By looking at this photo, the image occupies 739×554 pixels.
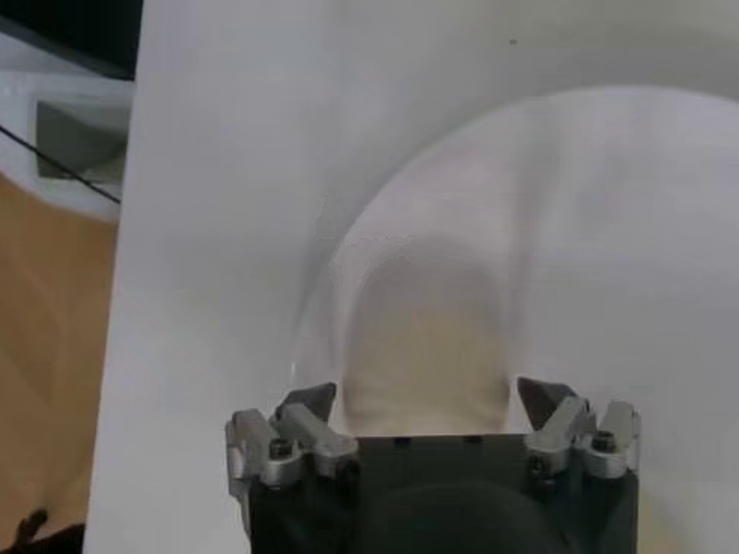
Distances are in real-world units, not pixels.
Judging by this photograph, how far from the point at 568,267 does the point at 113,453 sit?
26.0 centimetres

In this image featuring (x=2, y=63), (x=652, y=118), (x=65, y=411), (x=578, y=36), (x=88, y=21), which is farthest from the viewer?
(x=65, y=411)

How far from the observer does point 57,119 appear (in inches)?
34.31

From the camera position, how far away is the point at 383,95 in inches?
10.43

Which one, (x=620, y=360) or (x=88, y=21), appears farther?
(x=88, y=21)

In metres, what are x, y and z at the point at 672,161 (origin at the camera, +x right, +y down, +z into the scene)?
(0.147, -0.056, 0.228)

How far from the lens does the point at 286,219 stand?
0.886ft

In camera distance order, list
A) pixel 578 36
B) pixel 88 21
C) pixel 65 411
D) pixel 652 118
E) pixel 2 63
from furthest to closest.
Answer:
pixel 65 411
pixel 2 63
pixel 88 21
pixel 578 36
pixel 652 118

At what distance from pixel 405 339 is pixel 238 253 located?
101 millimetres

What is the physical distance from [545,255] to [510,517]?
0.15m

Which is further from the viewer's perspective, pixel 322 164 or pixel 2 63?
pixel 2 63

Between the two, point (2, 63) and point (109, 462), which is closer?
point (109, 462)

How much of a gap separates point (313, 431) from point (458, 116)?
17.8 centimetres

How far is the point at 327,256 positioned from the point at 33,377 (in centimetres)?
111.9

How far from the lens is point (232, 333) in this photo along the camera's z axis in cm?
27.2

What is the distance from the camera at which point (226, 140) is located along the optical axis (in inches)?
10.87

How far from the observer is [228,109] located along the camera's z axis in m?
0.28

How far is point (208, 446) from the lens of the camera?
10.66 inches

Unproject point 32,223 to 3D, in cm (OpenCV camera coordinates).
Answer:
(-71.4, -11.3, 112.2)

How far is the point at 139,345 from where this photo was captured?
0.915ft

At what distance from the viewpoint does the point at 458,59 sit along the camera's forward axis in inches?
10.23

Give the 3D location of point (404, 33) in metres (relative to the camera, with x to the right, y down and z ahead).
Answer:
(0.019, -0.129, 0.264)

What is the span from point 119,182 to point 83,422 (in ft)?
1.81
